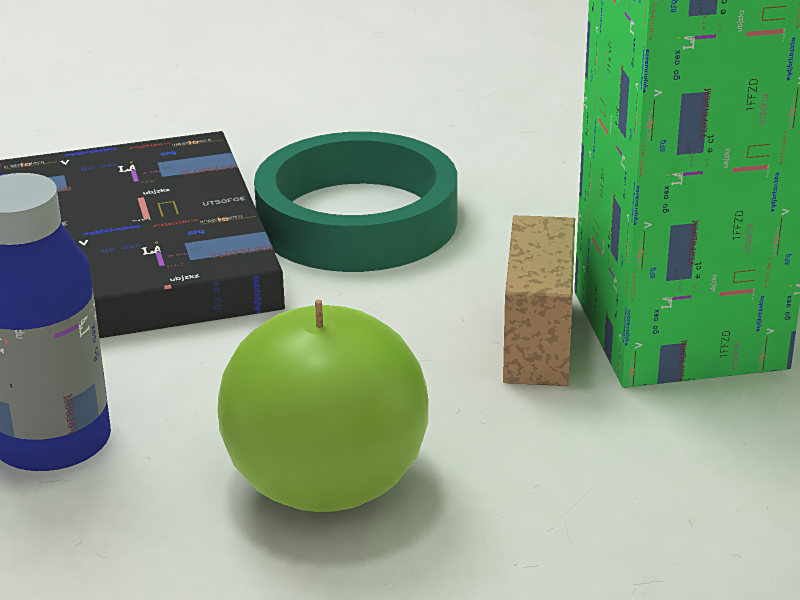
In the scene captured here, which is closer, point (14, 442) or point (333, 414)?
point (333, 414)

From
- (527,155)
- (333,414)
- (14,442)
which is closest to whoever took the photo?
(333,414)

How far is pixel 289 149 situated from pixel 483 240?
10.7 centimetres

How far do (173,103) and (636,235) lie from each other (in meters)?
0.358

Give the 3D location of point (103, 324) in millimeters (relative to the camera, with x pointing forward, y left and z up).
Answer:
(698, 126, -10)

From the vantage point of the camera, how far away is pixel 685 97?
60.0 centimetres

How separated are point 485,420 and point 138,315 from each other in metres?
0.160

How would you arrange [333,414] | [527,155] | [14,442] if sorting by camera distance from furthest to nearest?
[527,155], [14,442], [333,414]

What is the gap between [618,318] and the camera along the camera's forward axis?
66.0 centimetres

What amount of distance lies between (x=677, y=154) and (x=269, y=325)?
0.540 feet

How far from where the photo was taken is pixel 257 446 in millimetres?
567

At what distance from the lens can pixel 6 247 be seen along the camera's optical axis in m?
0.582

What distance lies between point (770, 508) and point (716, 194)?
0.120 meters

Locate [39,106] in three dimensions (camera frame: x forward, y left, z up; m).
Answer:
(0.901, 0.198, 0.106)

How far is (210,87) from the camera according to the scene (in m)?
0.919

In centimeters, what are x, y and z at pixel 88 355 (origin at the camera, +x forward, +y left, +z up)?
(61.2, 11.6, -2.1)

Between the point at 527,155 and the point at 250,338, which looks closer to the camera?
the point at 250,338

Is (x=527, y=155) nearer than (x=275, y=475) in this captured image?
No

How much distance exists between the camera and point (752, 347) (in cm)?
66.5

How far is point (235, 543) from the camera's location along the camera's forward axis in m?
0.587

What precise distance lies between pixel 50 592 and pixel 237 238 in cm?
21.5

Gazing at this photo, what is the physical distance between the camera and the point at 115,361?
0.687 m

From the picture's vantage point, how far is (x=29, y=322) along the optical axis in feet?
1.933
